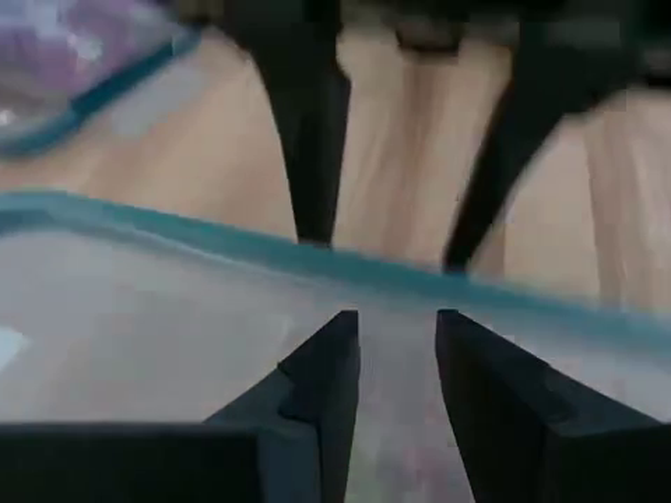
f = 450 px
Next, the distance between the surface at x=344, y=404 and the surface at x=471, y=410. -> 0.024m
how far the surface at x=531, y=187 from the surface at x=660, y=150 -> 0.089m
Work out how far the surface at x=614, y=130 is from the surface at x=421, y=218. -> 0.138m
Which one is farther, camera-wise: the surface at x=471, y=410 or the surface at x=531, y=187? -> The surface at x=531, y=187
Tell me how much more distant the surface at x=614, y=130 is than the surface at x=421, y=218. -> 0.040m
Looking at this photo, is the surface at x=344, y=404 or the surface at x=122, y=143 farther from where the picture was taken? -> The surface at x=122, y=143
Tell me if the surface at x=660, y=150 is beyond 0.5m from the camera. -> No
